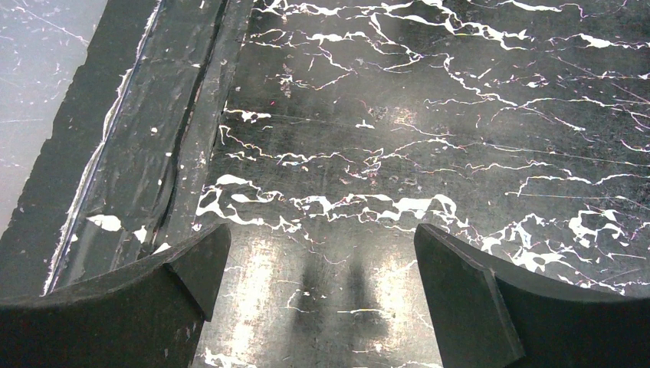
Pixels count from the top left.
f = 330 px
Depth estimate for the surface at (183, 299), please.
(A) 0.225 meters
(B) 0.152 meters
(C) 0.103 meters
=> C
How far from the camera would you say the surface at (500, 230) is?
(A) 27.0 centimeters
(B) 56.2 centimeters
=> A
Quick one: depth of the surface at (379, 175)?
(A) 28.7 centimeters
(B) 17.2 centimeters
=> A
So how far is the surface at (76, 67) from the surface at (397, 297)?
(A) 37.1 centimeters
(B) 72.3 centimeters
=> A
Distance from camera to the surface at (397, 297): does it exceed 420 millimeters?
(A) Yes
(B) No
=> B
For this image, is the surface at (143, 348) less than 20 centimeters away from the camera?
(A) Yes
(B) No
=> A
